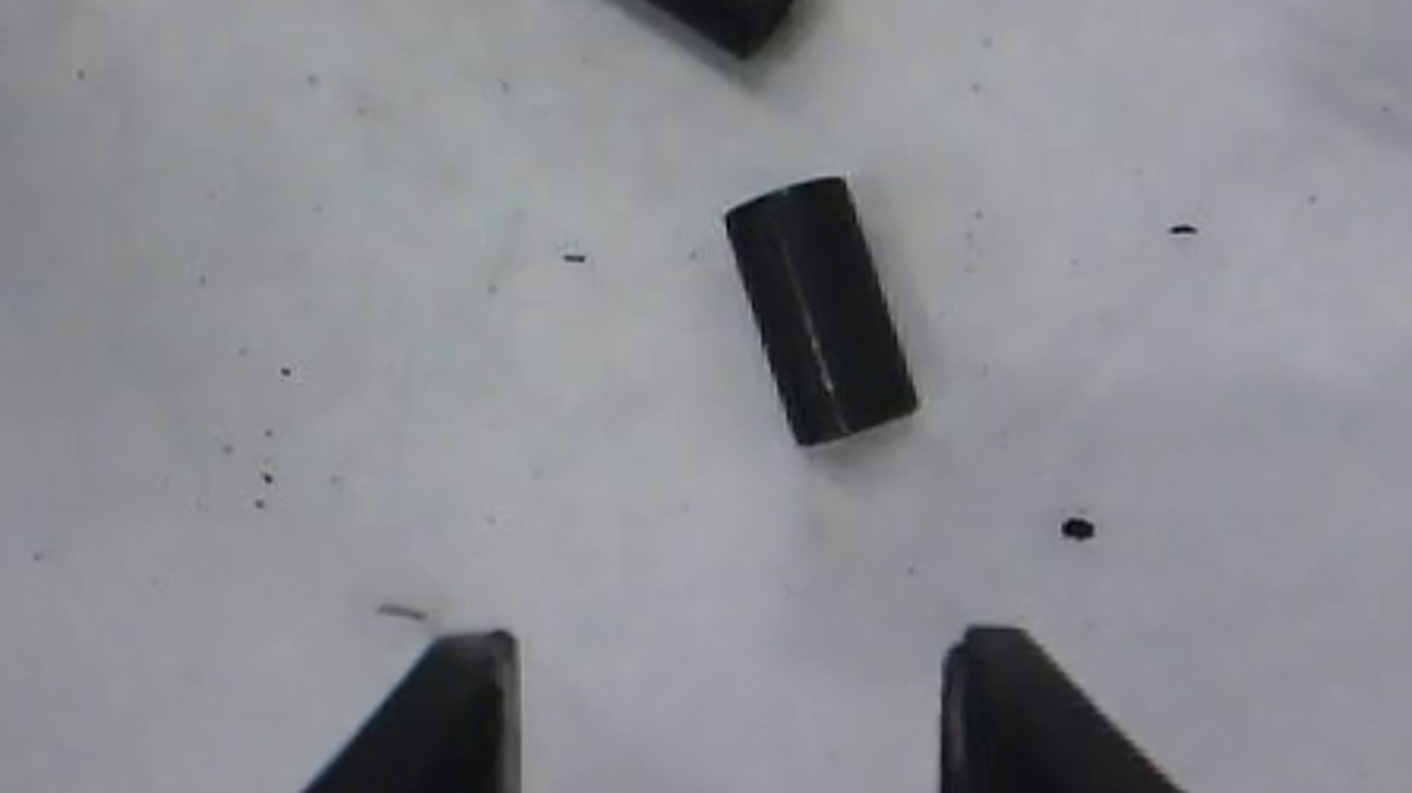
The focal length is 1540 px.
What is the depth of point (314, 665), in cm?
22.7
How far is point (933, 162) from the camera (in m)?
0.225
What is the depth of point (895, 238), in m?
0.225
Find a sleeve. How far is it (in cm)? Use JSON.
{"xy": [822, 304], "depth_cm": 20.9}
